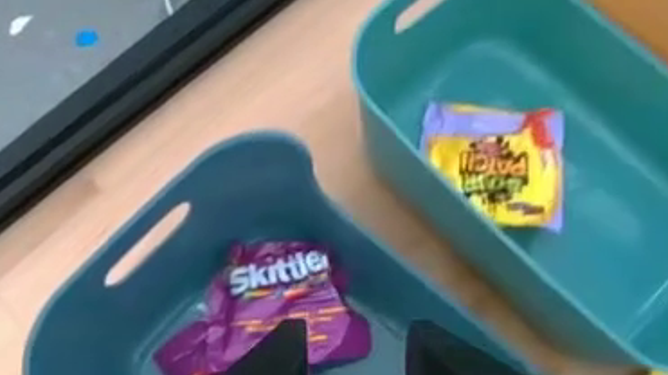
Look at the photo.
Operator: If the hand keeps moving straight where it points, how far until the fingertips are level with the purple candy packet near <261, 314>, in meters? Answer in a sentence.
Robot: Moving straight along its axis, the tool tip reaches the level of the purple candy packet near <261, 314> after 0.151 m.
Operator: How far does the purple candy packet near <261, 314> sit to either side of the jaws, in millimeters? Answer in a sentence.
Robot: To line the gripper up with the purple candy packet near <261, 314>, it needs to move 36 mm to the left.
